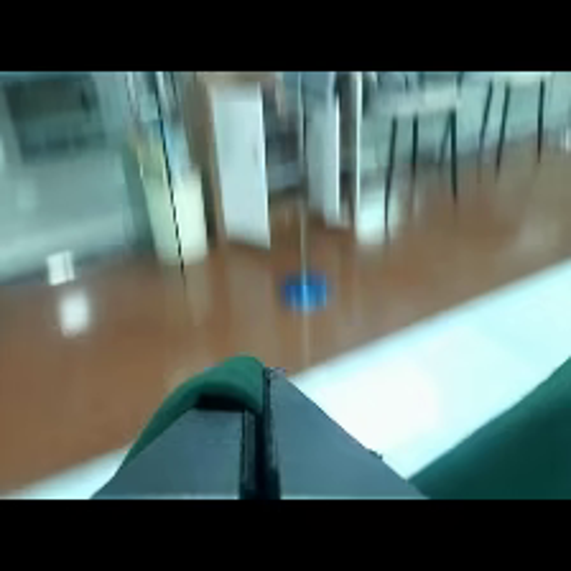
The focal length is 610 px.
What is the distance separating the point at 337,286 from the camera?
4.423 feet

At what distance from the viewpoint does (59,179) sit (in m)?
1.443

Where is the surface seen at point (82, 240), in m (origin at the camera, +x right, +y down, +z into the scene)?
(-0.452, -0.135, 1.511)

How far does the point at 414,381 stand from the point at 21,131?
101.1cm

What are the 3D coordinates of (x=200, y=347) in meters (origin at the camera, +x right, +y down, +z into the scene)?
(-0.127, 0.101, 1.178)

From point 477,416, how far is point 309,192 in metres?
0.876

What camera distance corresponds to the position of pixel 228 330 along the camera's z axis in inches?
48.32

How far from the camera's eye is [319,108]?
157.8 centimetres

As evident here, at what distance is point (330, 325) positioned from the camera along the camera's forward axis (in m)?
1.222

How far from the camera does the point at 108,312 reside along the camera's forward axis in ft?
4.294

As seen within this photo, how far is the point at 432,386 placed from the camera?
1048 millimetres

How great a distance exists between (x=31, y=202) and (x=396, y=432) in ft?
3.251

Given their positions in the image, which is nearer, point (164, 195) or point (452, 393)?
point (452, 393)

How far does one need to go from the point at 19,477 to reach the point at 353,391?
54.4 centimetres

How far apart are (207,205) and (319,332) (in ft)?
1.675

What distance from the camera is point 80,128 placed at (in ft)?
4.663

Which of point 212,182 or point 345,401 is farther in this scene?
point 212,182

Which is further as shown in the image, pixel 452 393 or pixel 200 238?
pixel 200 238

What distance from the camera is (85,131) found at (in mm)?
1427

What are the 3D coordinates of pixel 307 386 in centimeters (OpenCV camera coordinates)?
(7.1, 15.8, 106.7)

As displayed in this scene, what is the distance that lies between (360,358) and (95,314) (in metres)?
0.570
